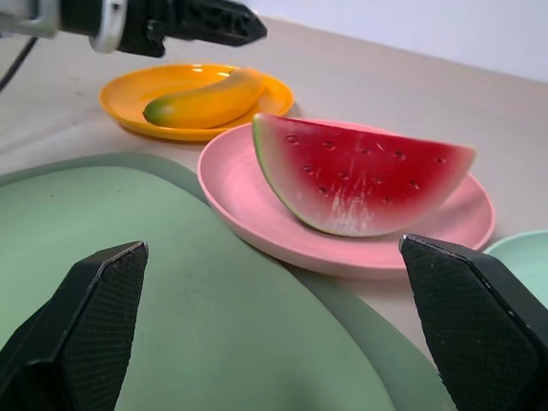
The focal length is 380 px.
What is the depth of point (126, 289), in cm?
8.7
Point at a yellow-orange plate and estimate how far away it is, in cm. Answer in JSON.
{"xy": [125, 95], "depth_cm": 41.4}
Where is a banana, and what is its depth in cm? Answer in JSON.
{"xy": [212, 105], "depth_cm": 34.8}
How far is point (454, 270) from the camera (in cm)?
7.8
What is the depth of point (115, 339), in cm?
7.8
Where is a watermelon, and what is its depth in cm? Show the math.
Pixel: (350, 181)
Endpoints: (261, 167), (446, 198)
Size in pixels = √((446 - 261)² + (198 - 167)²) = 188 px
True size ≈ 11.4 cm
Depth = focal length × true size / size in pixels = 380 × 11.4 / 188 = 23.0 cm
